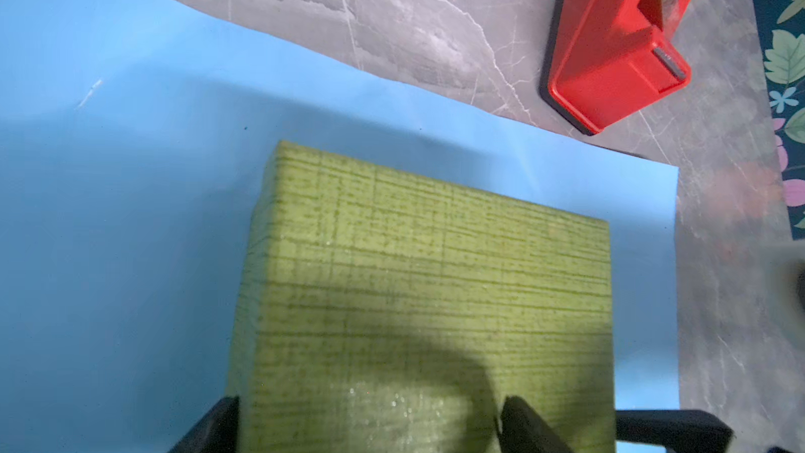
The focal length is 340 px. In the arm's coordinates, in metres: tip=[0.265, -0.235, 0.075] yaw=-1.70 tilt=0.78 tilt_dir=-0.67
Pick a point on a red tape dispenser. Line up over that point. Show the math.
Red tape dispenser: pixel (617, 24)
Going straight down, the gripper lands at: (373, 419)
Offset right in the image ≈ 0.177 m
Offset up in the image ≈ 0.187 m
Image right, in the arm's axes = (cos(yaw), sin(yaw)) = (cos(-1.70), sin(-1.70)) = (-0.129, -0.992)
Image up, in the arm's axes = (-sin(yaw), cos(yaw)) = (0.992, -0.129)
Move = offset right × image right + offset up × image up = 0.177 × (-0.129, -0.992) + 0.187 × (0.992, -0.129) = (0.163, -0.200) m
Target = tip + move = (0.265, -0.235) + (0.163, -0.200) = (0.428, -0.435) m
Distance to move = √(0.163² + (-0.200)²) = 0.258 m
Lined up before the move (within 0.02 m)? 0.258 ≥ 0.02, so no
